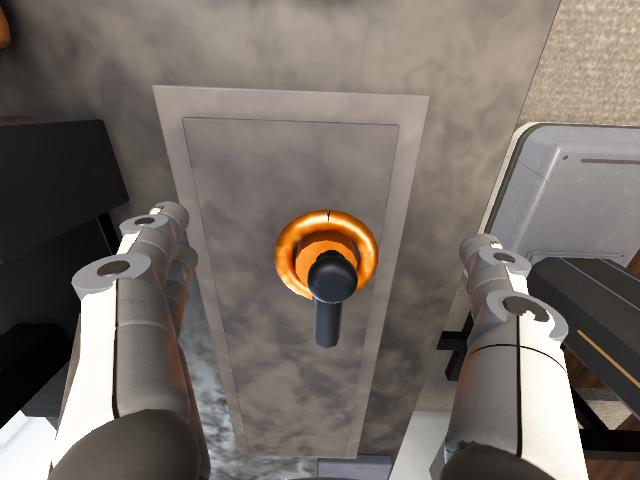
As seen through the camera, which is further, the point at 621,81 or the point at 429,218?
the point at 621,81

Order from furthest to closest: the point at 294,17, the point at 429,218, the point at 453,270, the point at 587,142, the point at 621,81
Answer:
1. the point at 621,81
2. the point at 587,142
3. the point at 453,270
4. the point at 429,218
5. the point at 294,17

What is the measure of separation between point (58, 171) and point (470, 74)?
0.300m

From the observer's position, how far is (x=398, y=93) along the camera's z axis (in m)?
0.182

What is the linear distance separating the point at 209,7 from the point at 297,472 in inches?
27.39

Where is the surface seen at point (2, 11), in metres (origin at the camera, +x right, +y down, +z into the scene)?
(-0.211, -0.152, 0.170)

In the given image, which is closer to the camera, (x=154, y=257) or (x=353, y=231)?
(x=154, y=257)

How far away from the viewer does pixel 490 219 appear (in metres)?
0.846

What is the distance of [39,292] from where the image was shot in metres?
0.277

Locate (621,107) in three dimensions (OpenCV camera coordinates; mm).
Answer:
(995, -437, 844)

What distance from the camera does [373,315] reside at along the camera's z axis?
280 mm

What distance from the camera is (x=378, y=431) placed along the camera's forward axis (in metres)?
0.425

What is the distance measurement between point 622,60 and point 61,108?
135.1 cm

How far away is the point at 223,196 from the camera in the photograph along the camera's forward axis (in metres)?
0.213

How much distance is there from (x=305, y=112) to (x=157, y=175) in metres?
0.146

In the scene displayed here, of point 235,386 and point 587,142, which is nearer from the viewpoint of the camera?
point 235,386

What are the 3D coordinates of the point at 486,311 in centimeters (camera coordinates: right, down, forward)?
(5.0, 2.1, 7.7)

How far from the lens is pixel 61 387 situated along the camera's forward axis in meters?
0.357

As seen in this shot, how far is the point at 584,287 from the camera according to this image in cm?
67.3

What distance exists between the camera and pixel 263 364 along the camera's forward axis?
31.3cm

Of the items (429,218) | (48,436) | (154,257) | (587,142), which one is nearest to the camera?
(154,257)

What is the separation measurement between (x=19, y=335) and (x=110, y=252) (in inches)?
6.29

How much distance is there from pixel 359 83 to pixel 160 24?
0.146 m
